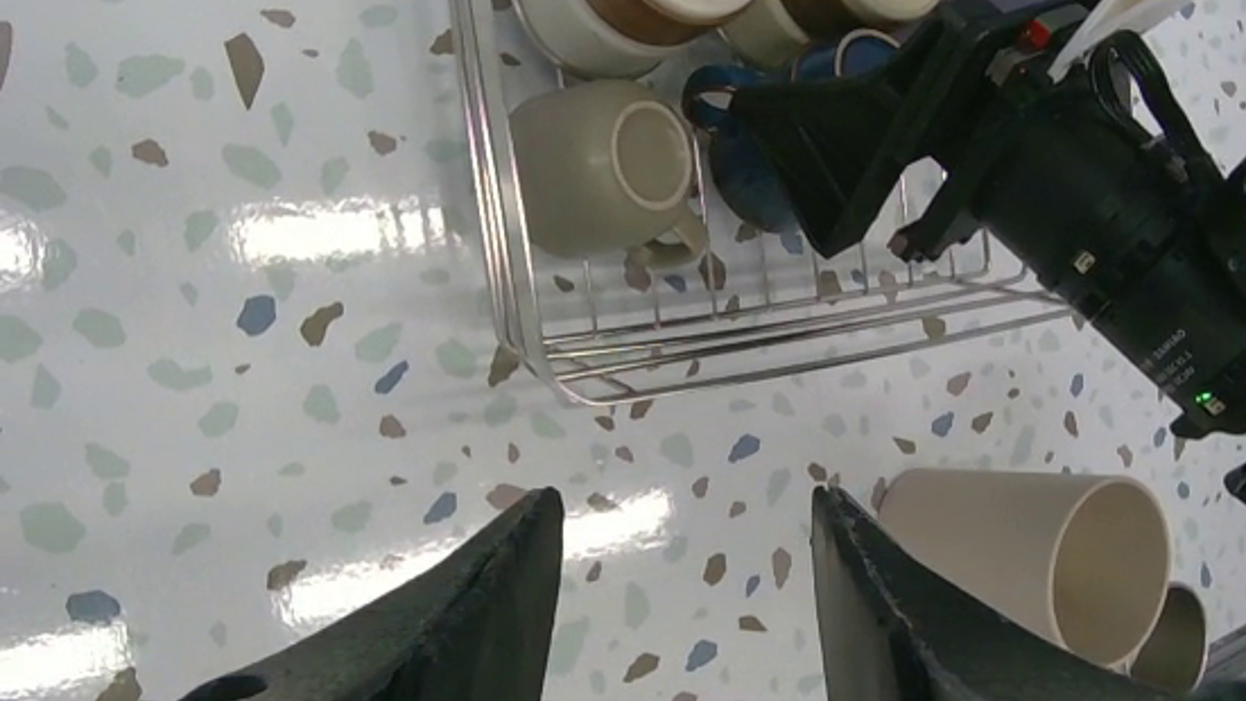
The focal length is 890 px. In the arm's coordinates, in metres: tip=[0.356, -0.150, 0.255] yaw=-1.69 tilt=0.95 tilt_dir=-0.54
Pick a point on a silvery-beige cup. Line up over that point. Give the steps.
Silvery-beige cup: pixel (604, 152)
Where the gripper would land: (409, 410)
Error right in the image ≈ 0.048 m
Error up in the image ≈ 0.093 m
Image right, in the arm's axes = (cos(yaw), sin(yaw)) = (cos(-1.69), sin(-1.69)) = (-0.119, -0.993)
Image up, in the arm's axes = (-sin(yaw), cos(yaw)) = (0.993, -0.119)
Move = error right × image right + error up × image up = 0.048 × (-0.119, -0.993) + 0.093 × (0.993, -0.119) = (0.087, -0.059) m
Goal = tip + move = (0.356, -0.150) + (0.087, -0.059) = (0.443, -0.209) m
Length of the move = √(0.087² + (-0.059)²) = 0.105 m
Lined up to begin with (within 0.02 m)? 0.105 ≥ 0.02, so no
